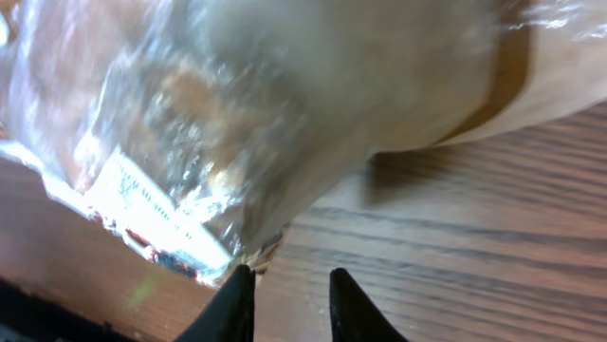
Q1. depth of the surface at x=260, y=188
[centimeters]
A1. 7.7 cm

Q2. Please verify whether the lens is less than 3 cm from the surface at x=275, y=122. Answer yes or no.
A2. no

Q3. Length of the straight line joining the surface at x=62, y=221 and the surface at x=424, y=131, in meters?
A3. 0.224 m

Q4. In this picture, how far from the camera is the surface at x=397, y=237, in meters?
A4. 0.112 m

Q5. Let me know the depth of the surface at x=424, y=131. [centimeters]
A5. 6.8 cm

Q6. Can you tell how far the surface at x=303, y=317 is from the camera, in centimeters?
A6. 15.6 cm

